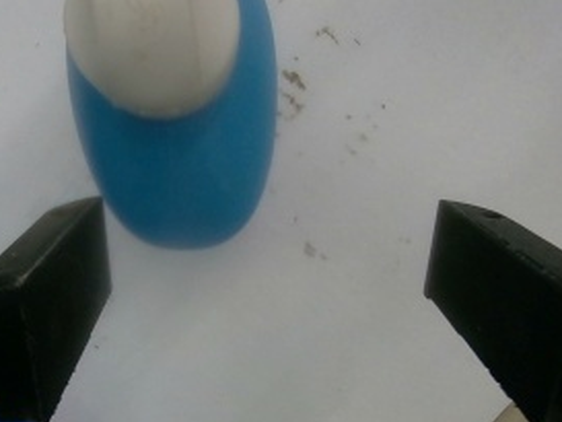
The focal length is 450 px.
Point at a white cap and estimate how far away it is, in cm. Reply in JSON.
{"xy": [153, 11], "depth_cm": 7.3}
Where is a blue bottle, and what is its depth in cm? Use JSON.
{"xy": [171, 54], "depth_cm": 7.8}
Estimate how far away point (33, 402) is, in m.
0.074
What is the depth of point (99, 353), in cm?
27.7
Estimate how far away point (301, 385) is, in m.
0.278
